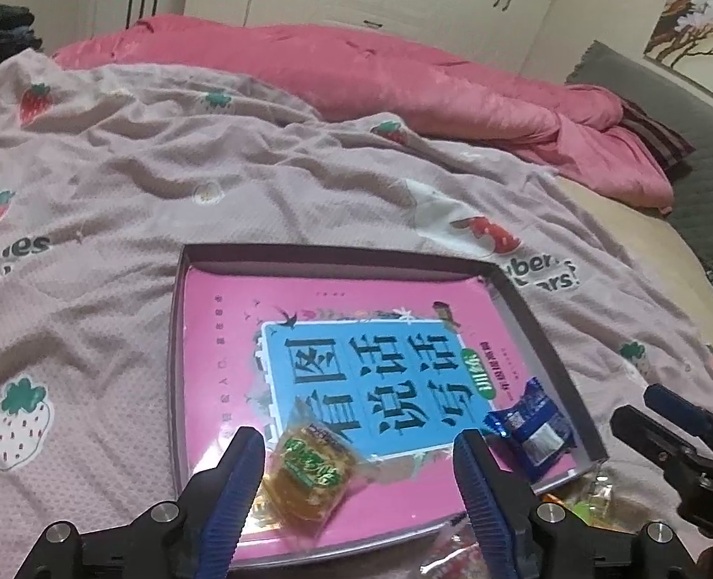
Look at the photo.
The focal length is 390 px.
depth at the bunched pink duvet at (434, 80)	744 millimeters
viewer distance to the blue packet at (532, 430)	245 millimeters
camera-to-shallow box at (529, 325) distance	342 millimeters
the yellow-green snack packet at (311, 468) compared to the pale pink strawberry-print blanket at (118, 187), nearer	the yellow-green snack packet
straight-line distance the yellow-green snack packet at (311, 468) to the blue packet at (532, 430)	162 millimeters
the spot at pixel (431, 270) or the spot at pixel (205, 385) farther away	the spot at pixel (431, 270)
